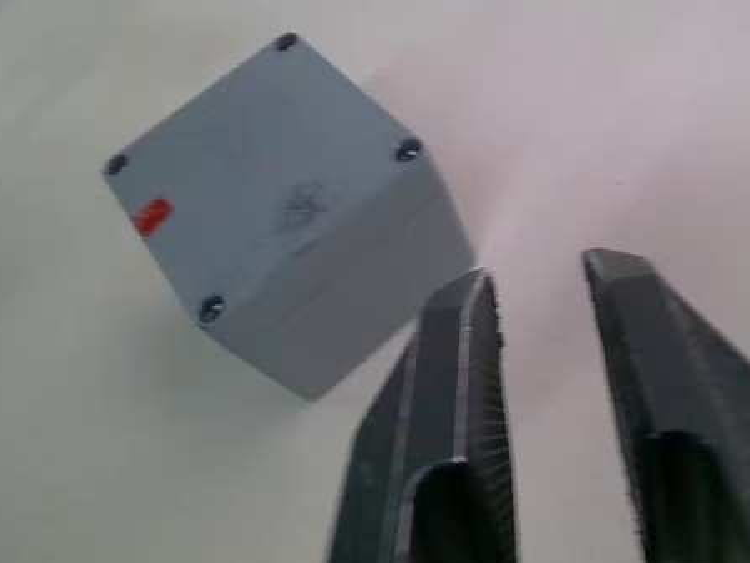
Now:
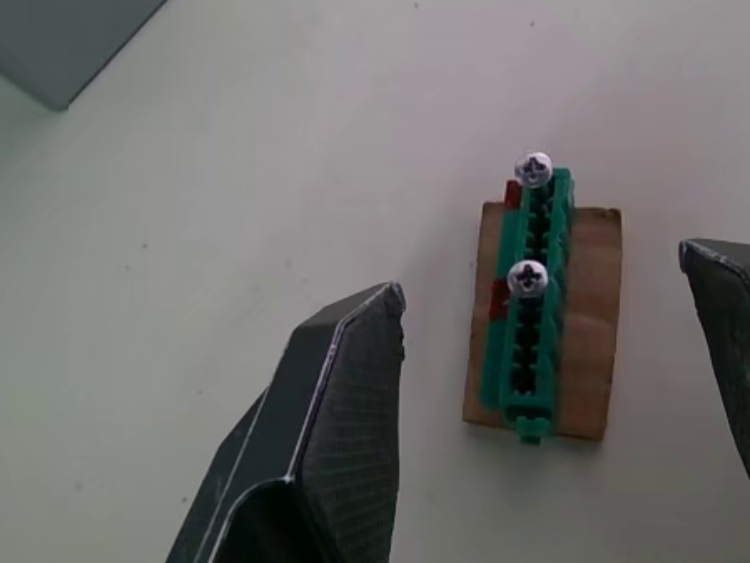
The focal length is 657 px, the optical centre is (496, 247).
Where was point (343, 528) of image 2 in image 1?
on the gripper
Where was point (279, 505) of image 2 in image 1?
on the gripper
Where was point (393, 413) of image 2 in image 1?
on the gripper
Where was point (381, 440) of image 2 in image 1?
on the gripper
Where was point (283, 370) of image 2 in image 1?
on the gripper
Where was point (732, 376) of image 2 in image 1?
on the gripper
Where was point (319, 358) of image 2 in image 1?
on the gripper
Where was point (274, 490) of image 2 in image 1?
on the gripper
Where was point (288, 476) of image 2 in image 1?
on the gripper
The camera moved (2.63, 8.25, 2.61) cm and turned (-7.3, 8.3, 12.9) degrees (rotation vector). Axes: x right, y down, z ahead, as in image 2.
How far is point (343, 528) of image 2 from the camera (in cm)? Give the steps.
In image 1: it moves with the camera, so can't triangulate
Depth by eye ≈ 6.9 cm
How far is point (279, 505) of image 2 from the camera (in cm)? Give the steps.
In image 1: it moves with the camera, so can't triangulate
Depth by eye ≈ 6.2 cm
